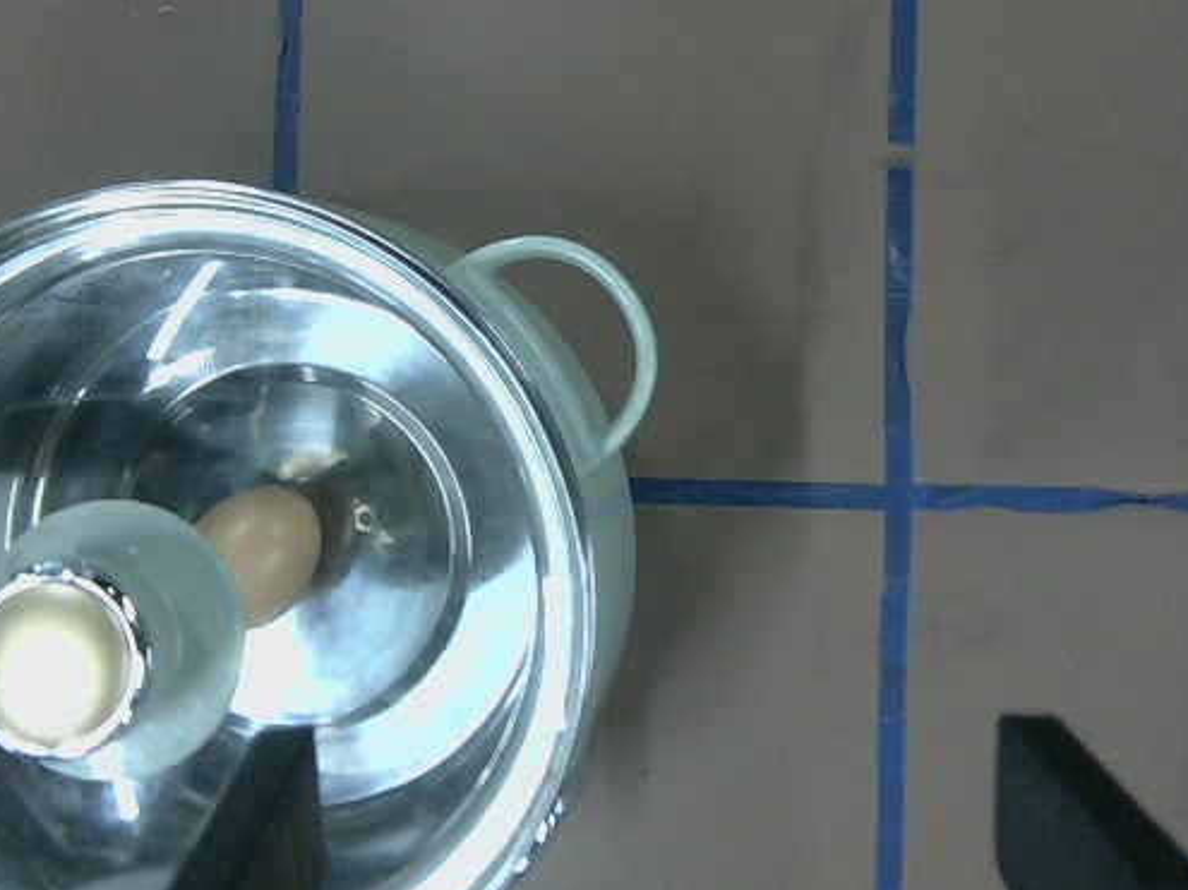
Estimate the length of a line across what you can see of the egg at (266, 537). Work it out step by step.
Physical span ≈ 4.2 cm
Endpoints: (243, 492), (298, 599)
Span in pixels = sqrt((298 - 243)^2 + (599 - 492)^2) = 120 px
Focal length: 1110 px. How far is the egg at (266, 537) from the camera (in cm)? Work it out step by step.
Distance from the camera = focal length * physical span / span in pixels = 1110 * 4.2 / 120 = 38.9 cm
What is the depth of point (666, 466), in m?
0.43
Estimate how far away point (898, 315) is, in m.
0.42
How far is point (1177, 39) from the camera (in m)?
0.41
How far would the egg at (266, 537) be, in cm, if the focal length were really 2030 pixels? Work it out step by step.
Distance from the camera = focal length * physical span / span in pixels = 2030 * 4.2 / 120 = 71.0 cm
